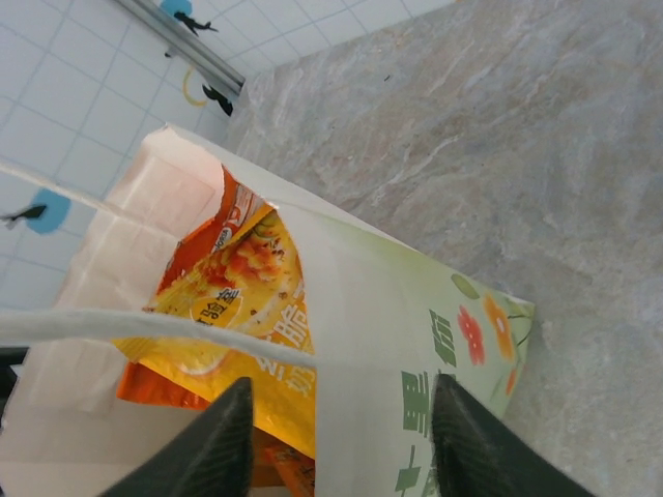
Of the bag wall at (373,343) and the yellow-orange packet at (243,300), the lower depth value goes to the bag wall.
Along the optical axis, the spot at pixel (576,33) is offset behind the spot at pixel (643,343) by 111 mm.
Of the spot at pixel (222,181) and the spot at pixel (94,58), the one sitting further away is the spot at pixel (94,58).
